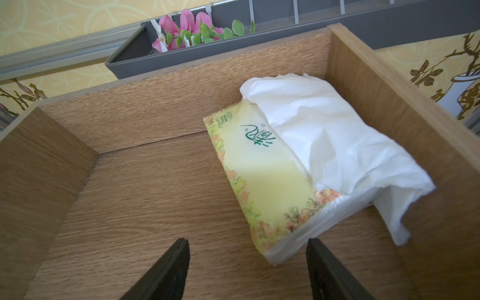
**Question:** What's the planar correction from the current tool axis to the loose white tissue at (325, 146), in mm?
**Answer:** Move 47 mm to the right and 45 mm up.

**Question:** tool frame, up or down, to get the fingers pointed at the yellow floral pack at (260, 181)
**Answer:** Move up.

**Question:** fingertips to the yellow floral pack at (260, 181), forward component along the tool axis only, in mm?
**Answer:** Roughly 22 mm ahead of the tips.

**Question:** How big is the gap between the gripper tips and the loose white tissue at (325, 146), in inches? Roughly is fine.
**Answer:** My estimate: 3 in.

